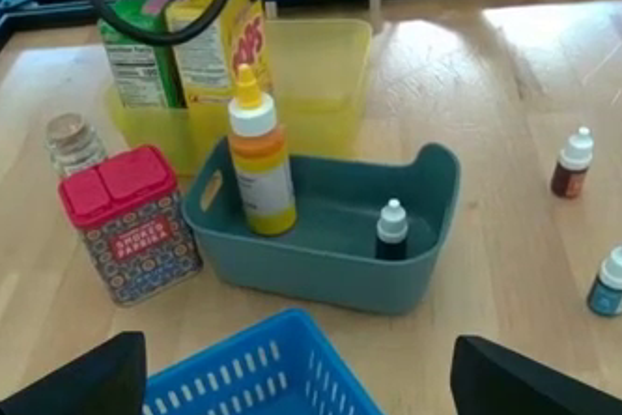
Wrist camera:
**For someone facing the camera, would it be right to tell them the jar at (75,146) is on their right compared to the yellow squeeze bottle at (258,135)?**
yes

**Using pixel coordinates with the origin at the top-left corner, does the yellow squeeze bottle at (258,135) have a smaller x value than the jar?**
no

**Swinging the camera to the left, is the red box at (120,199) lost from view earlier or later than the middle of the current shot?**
later

